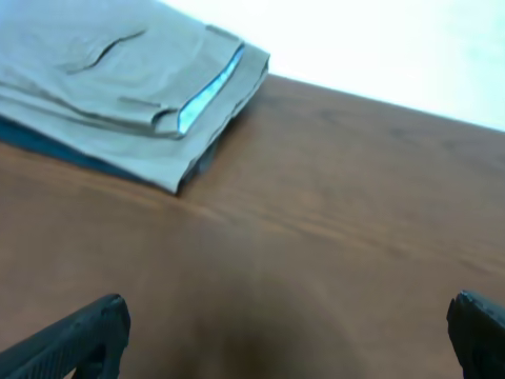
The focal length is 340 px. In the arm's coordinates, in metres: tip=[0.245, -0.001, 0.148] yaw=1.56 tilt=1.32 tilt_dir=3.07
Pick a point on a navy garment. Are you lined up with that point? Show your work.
Navy garment: pixel (14, 133)
Spot straight below the gripper: below the picture
Error right in the picture: about -0.233 m
Error up in the picture: about 0.225 m
Picture right, in the arm's axes = (cos(yaw), sin(yaw)) = (cos(1.56), sin(1.56)) = (0.011, 1.000)
Picture up, in the arm's axes = (-sin(yaw), cos(yaw)) = (-1.000, 0.011)
Move = error right * picture right + error up * picture up = -0.233 * (0.011, 1.000) + 0.225 * (-1.000, 0.011) = (-0.228, -0.231) m
Goal = tip + move = (0.245, -0.001) + (-0.228, -0.231) = (0.017, -0.232) m
Distance to move = sqrt((-0.228)^2 + (-0.231)^2) = 0.325 m
Lined up (within 0.02 m)? 0.325 >= 0.02, so no
